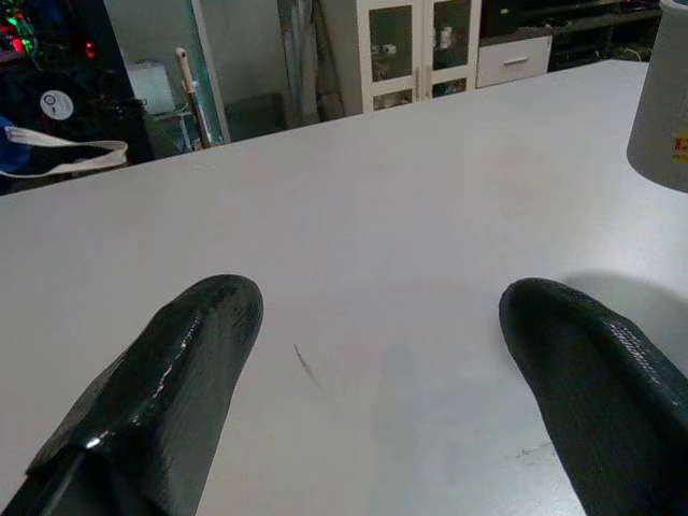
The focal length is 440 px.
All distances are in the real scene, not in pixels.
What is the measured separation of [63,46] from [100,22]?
11.1 cm

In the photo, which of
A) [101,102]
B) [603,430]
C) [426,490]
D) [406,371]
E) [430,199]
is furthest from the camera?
[101,102]

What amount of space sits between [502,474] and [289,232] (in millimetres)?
227

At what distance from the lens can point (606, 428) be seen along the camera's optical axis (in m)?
0.069

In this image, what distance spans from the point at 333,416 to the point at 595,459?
0.135 meters

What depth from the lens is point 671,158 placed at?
0.226m

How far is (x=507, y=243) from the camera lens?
304 millimetres

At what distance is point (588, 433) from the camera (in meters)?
0.073

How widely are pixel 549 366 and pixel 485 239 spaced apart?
0.238 metres

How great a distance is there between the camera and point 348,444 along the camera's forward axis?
0.593 feet

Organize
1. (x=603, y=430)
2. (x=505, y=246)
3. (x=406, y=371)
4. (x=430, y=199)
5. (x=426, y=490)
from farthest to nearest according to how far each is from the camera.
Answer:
(x=430, y=199)
(x=505, y=246)
(x=406, y=371)
(x=426, y=490)
(x=603, y=430)

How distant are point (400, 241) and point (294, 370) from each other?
138mm

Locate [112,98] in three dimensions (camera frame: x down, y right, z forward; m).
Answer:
(-0.305, -0.448, 0.826)

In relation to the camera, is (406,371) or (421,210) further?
(421,210)

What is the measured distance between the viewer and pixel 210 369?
0.075m

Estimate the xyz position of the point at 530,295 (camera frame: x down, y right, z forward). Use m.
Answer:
(0.008, 0.039, 0.093)

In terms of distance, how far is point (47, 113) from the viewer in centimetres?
73.7

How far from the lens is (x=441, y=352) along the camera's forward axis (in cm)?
22.2

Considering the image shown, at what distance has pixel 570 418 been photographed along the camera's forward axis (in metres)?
0.078

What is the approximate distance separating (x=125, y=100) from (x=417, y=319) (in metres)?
0.845

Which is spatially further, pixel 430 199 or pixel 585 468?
pixel 430 199

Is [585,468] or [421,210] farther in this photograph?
[421,210]

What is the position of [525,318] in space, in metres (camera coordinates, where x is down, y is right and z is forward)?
(0.013, 0.039, 0.094)
